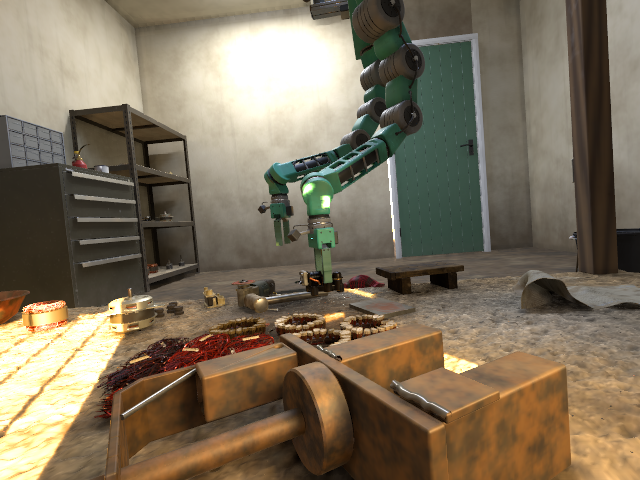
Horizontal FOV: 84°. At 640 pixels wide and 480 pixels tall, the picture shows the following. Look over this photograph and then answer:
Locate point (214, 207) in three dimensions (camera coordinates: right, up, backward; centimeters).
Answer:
(-109.2, 33.6, -369.9)

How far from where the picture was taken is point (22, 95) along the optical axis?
7.441ft

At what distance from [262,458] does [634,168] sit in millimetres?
2831

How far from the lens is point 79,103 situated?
277.2 centimetres

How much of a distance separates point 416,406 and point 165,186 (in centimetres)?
388.6

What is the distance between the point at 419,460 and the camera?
258mm

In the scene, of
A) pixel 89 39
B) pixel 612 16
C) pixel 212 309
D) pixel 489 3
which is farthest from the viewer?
pixel 489 3

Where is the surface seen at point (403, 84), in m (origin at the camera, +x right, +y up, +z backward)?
(0.248, 0.462, -1.062)

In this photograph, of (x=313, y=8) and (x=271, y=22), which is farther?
(x=271, y=22)

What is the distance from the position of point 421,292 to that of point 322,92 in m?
2.926

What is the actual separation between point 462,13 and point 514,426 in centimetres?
410.2

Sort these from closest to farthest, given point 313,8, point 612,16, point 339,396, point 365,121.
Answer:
point 339,396 < point 313,8 < point 365,121 < point 612,16

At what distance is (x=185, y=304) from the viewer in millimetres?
1302

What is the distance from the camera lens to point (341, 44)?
353.1 centimetres

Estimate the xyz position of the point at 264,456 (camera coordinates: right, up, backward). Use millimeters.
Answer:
(-62, -241, -397)

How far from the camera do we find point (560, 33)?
2.844 metres

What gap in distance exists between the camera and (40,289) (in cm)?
196.3

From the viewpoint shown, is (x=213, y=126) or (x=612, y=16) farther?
(x=213, y=126)

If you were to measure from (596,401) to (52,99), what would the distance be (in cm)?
325.6

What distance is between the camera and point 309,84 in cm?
357.1

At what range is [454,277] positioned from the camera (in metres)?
1.165

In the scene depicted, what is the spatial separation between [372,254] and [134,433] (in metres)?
3.312

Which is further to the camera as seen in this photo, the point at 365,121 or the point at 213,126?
the point at 213,126
